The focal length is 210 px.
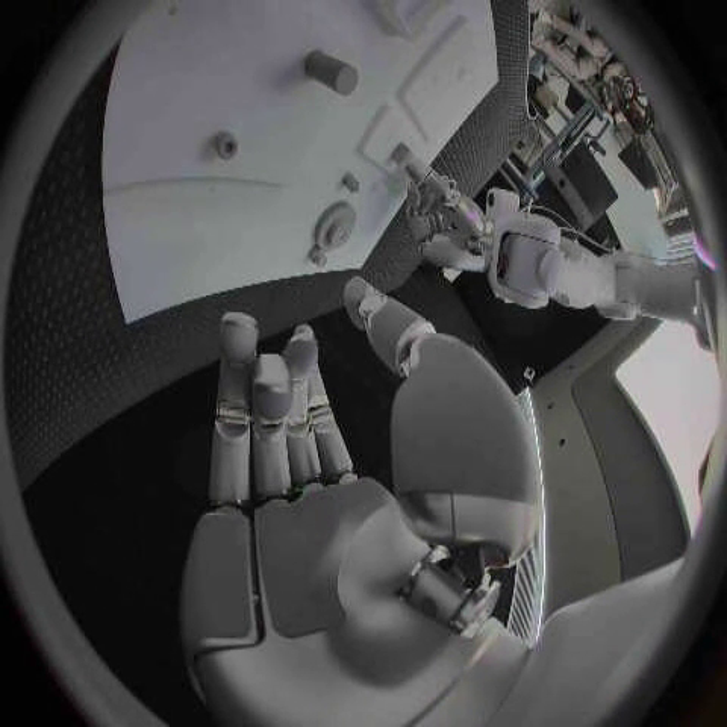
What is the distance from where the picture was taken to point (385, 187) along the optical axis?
255 mm

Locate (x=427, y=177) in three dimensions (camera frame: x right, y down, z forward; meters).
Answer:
(0.093, -0.194, 0.218)

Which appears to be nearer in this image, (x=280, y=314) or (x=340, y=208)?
(x=340, y=208)

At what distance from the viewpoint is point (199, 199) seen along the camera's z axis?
0.105 meters

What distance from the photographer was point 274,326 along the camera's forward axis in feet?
1.114

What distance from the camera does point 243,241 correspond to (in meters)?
0.167

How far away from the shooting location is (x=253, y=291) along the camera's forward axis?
0.783ft

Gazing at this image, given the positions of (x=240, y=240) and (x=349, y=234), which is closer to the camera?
(x=240, y=240)

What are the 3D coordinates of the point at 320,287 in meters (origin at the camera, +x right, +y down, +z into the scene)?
(-0.067, -0.110, 0.362)

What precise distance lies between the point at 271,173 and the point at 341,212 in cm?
10.4

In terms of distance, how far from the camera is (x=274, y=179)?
14.1 cm

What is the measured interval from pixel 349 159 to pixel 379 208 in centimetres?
12.3

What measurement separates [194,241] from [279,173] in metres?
0.085

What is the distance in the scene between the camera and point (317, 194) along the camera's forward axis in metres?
0.189

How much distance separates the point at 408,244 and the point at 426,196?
0.303m

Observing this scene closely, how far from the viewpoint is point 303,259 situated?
260mm

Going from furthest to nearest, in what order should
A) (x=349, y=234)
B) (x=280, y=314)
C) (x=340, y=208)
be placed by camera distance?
(x=280, y=314) → (x=349, y=234) → (x=340, y=208)

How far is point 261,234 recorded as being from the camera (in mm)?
177

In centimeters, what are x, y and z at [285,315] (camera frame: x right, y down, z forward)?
(-12.5, -6.6, 34.4)

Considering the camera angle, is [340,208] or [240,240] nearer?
[240,240]

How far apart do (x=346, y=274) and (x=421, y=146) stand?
237 millimetres

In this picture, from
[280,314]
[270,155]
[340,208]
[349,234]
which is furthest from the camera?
[280,314]
